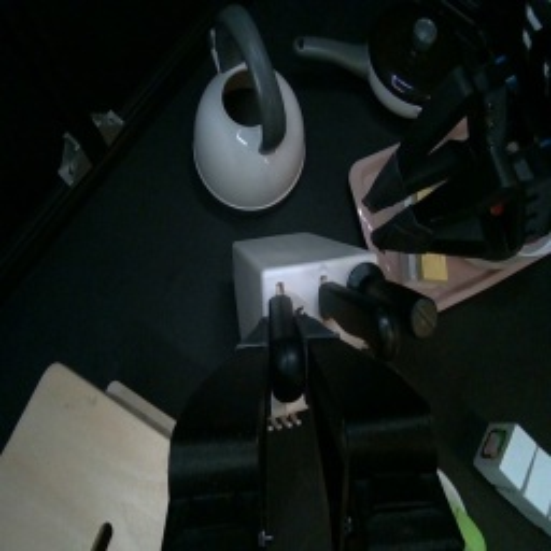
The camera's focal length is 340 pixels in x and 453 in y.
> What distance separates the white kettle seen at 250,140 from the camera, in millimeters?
327 mm.
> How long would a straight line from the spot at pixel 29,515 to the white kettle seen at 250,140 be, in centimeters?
26.9 cm.
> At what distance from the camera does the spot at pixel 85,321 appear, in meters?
0.338 m.
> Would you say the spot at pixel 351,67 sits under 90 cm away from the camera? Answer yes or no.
Yes.
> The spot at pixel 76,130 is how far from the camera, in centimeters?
32.1 cm.
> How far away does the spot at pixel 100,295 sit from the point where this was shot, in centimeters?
34.4 cm.
